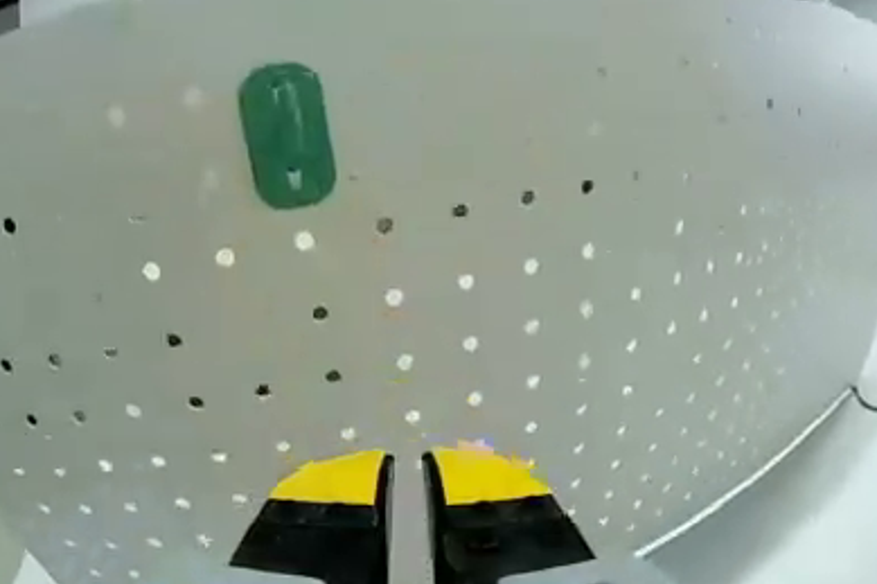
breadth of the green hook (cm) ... 2.7
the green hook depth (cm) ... 14.1
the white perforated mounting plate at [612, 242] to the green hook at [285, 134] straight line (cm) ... 13.1
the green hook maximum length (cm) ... 4.5
